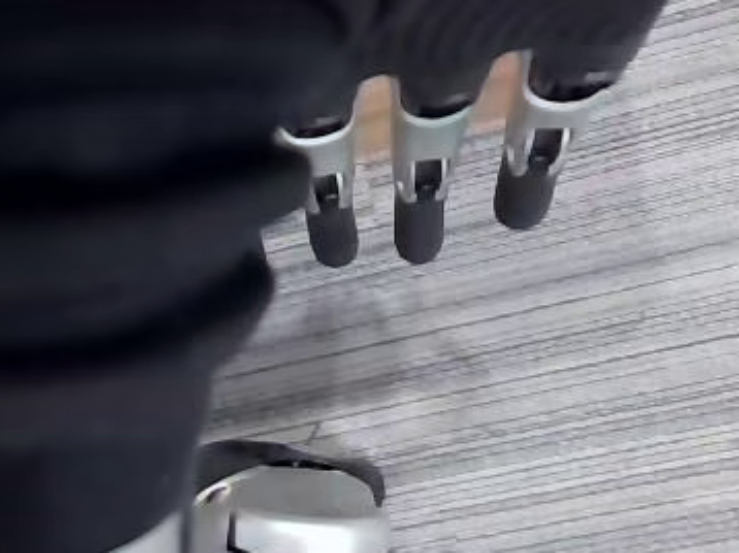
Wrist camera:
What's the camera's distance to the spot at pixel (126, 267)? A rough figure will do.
0.06m
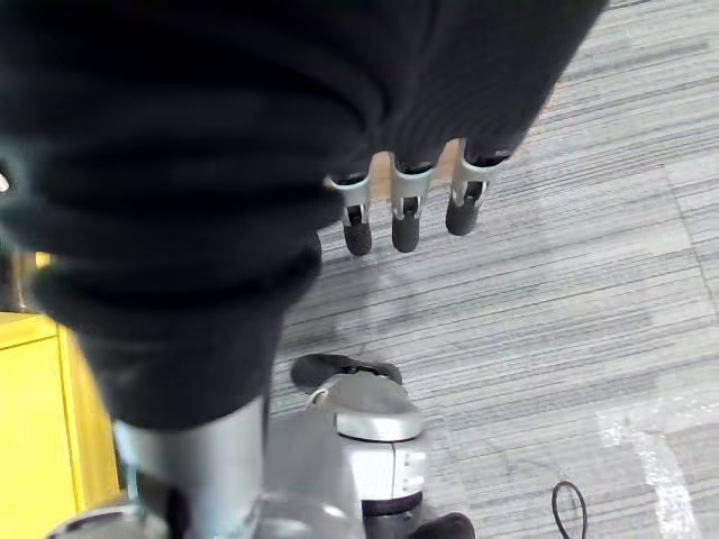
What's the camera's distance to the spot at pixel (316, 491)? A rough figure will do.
0.21m
